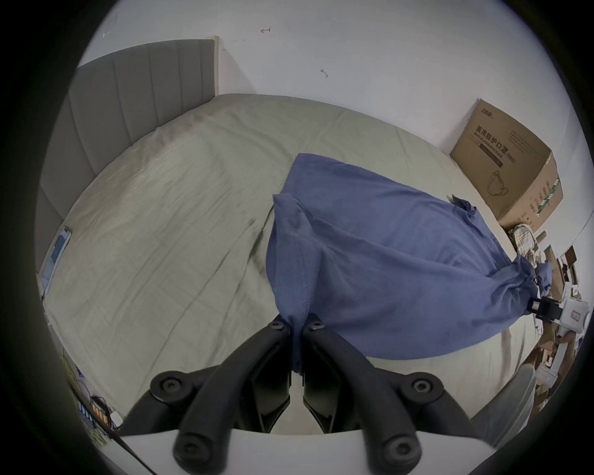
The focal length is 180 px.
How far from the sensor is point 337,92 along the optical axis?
0.703 meters

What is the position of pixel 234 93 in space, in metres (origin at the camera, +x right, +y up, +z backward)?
(-0.361, 0.832, -0.737)

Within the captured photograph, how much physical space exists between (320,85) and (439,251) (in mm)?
945

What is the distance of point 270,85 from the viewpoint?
27.72 inches

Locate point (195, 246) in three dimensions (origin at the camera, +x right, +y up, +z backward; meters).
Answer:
(-0.125, -0.010, -0.193)

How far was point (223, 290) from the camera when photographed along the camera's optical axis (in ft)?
0.557

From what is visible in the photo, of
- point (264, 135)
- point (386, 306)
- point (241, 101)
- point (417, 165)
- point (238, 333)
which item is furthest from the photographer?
point (241, 101)

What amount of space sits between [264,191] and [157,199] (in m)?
0.185

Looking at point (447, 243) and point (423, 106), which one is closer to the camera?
point (447, 243)

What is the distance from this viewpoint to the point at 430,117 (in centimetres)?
66.4

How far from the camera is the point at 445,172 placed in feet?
1.672

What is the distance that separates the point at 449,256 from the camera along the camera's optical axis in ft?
0.750

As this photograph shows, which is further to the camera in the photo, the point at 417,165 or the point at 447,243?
the point at 417,165

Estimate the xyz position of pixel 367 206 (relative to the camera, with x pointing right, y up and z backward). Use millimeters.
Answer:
(114, 52, -268)

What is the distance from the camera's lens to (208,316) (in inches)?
5.95

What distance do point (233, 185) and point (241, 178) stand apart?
0.022 metres

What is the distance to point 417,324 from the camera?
0.555 feet

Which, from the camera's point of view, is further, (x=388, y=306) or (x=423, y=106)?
(x=423, y=106)

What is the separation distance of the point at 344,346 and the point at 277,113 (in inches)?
25.95

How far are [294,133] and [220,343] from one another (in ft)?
1.539

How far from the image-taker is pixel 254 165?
0.980 ft

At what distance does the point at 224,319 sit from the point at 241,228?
0.373 feet

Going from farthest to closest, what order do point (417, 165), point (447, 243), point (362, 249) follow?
point (417, 165), point (447, 243), point (362, 249)
